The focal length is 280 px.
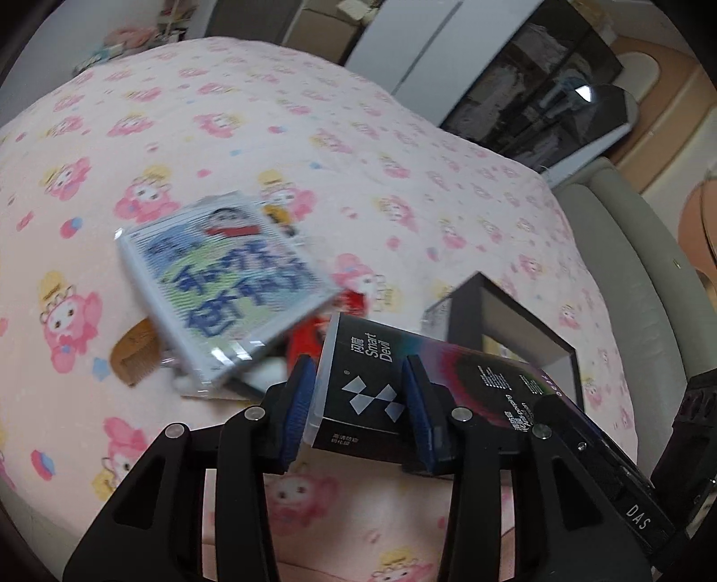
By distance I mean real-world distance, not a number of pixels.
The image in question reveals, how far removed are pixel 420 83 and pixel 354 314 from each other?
183.6 centimetres

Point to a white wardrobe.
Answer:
[412, 49]

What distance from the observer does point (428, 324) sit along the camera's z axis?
0.377 meters

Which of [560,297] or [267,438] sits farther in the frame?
[560,297]

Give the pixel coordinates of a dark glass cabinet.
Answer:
[538, 90]

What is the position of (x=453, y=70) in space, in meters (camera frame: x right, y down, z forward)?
(0.628, -1.442, 1.284)

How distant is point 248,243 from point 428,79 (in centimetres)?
185.1

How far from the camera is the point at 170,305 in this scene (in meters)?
0.179

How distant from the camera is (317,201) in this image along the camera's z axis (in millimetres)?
393

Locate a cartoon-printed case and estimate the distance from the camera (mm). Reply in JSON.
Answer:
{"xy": [229, 287], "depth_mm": 217}

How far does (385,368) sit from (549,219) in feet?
3.785

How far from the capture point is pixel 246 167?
0.360 meters

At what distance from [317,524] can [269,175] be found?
450mm

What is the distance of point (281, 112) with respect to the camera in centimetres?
47.9

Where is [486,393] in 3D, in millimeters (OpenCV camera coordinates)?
(74, 58, 137)

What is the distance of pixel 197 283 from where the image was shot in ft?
0.667

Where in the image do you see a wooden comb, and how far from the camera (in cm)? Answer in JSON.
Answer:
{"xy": [137, 354], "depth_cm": 18.4}

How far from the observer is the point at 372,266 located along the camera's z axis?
14.78 inches

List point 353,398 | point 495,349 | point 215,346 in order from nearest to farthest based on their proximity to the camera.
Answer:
point 353,398
point 215,346
point 495,349

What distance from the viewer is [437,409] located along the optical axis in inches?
3.16

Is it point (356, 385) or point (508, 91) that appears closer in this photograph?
point (356, 385)
